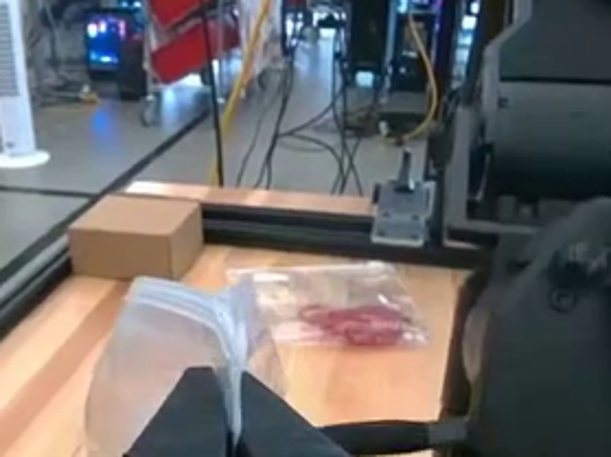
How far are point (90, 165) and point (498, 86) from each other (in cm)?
351.6

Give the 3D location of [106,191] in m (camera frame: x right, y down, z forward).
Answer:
(-0.931, -0.177, 3.237)

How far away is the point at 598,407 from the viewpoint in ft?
0.62

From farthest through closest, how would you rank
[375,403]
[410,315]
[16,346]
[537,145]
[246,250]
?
[246,250]
[410,315]
[16,346]
[375,403]
[537,145]

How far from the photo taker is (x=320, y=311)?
63.1 cm

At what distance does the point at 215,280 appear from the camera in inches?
26.96

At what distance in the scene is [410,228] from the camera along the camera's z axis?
766 mm

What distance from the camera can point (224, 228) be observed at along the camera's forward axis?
76.6 centimetres

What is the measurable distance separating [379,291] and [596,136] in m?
0.42

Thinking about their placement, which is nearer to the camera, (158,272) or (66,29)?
(158,272)

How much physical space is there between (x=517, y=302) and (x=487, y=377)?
0.82 inches

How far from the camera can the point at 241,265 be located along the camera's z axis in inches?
28.33

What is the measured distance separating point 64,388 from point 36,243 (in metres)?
2.30

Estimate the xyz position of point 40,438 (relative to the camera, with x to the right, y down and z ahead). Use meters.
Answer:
(-0.178, 0.142, 0.449)

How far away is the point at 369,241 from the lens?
2.445ft

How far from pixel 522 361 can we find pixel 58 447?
0.35m

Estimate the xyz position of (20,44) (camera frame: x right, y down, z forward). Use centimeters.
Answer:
(-138.0, -90.4, 332.3)

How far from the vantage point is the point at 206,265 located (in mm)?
717

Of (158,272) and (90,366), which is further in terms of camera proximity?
(158,272)

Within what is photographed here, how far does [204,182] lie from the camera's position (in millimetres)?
3386

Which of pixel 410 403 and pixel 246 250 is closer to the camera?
pixel 410 403

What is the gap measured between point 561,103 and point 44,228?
2760 millimetres

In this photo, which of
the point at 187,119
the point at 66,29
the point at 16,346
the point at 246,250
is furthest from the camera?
the point at 66,29
